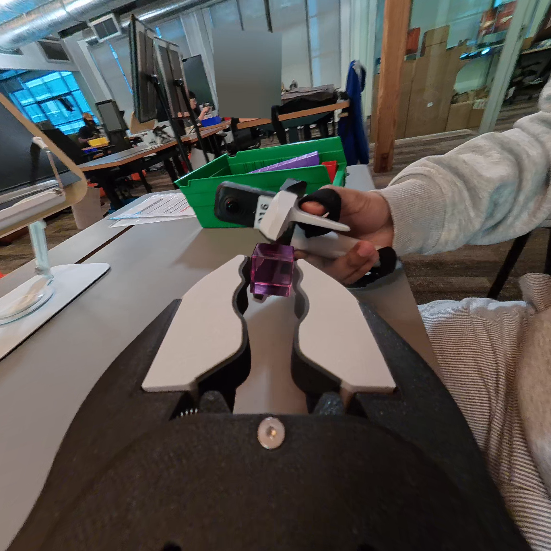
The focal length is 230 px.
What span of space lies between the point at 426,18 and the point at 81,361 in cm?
629.3

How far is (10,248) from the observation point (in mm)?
2986

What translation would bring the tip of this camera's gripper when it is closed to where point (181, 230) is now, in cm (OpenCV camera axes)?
(-20.4, -8.9, 36.1)

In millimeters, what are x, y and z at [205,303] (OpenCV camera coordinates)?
(-28, 11, 92)

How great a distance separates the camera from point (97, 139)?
4.076 m

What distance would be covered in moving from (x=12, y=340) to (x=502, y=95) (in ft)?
14.915

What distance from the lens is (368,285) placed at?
273 mm

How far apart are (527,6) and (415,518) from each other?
4314 mm

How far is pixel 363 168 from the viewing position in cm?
61.3

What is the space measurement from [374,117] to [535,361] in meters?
4.187

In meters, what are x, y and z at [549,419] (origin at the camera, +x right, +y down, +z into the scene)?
(0.209, 0.110, 0.176)

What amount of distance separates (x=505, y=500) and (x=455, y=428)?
23.9cm

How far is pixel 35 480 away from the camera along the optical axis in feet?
0.569

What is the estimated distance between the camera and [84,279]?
403 mm

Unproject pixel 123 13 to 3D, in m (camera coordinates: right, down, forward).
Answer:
(-3.224, -5.563, 4.905)

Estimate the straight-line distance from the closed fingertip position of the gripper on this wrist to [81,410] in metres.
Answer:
0.107

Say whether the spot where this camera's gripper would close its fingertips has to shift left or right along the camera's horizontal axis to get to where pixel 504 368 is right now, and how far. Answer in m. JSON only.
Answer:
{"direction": "right", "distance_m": 0.245}

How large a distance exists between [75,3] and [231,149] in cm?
391.4

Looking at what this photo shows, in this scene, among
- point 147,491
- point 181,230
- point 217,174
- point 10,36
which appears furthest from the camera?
point 10,36

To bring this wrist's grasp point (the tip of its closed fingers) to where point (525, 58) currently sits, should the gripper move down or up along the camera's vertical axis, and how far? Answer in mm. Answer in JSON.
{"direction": "up", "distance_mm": 3492}

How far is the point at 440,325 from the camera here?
1.004 ft

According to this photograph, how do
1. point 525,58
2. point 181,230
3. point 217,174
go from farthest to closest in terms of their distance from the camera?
point 525,58 > point 217,174 > point 181,230

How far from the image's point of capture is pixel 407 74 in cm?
325.1

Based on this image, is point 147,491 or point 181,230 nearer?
point 147,491

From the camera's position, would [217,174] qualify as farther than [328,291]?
Yes

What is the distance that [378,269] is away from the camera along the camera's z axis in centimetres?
23.4

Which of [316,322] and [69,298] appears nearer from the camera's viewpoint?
[316,322]
